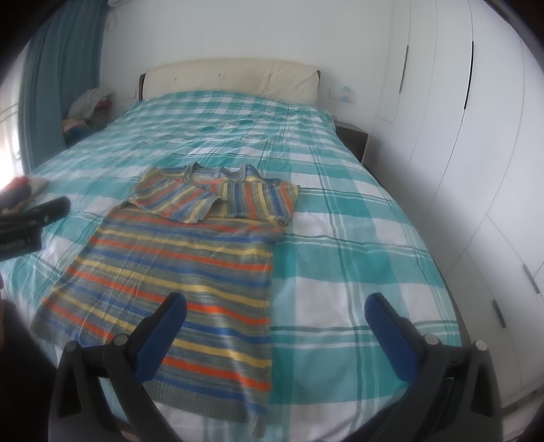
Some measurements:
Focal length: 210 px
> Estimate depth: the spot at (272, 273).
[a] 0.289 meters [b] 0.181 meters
[a] 0.289 meters
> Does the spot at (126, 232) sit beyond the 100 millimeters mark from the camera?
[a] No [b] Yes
[b] Yes
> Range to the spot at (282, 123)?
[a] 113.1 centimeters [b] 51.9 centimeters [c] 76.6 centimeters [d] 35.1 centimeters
[a] 113.1 centimeters
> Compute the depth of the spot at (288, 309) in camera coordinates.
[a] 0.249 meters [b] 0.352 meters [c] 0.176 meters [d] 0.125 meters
[a] 0.249 meters
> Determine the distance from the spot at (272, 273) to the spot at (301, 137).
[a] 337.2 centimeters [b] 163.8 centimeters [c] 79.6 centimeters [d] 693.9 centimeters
[c] 79.6 centimeters
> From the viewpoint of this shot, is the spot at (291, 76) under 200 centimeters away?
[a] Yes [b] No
[a] Yes
